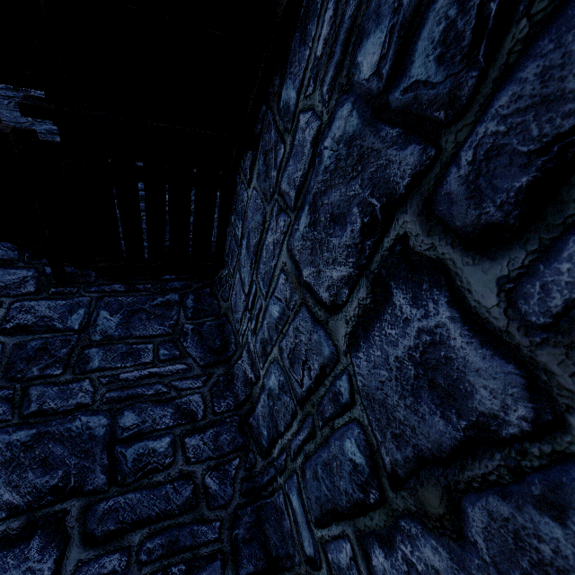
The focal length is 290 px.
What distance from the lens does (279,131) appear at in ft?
7.36

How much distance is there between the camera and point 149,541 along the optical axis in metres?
2.59

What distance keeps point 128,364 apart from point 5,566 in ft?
6.05

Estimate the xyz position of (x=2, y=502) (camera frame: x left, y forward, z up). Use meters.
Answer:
(2.49, 2.51, -1.88)

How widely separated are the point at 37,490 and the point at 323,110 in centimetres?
392

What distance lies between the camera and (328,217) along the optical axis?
166 cm

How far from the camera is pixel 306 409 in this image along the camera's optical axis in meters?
2.02

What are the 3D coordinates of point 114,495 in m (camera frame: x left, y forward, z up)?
(1.65, 2.74, -1.98)

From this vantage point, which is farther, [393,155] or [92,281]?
[92,281]

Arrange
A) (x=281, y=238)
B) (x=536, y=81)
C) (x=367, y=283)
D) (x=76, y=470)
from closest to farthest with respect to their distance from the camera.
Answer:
(x=536, y=81) < (x=367, y=283) < (x=281, y=238) < (x=76, y=470)

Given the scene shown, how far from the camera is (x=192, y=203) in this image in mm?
6277

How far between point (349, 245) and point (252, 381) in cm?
233

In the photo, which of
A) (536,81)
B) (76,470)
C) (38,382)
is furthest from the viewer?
(38,382)

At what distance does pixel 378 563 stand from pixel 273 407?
4.63ft

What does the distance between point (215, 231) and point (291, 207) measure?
3223 millimetres

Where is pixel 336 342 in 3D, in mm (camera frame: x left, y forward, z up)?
(-279, 1637, -315)

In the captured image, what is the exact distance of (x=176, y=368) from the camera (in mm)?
3744

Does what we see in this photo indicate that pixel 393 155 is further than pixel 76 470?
No

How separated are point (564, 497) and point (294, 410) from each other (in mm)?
1692

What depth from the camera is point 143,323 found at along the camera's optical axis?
4.06 meters

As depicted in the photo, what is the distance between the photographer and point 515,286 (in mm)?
796

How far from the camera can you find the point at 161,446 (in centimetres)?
312
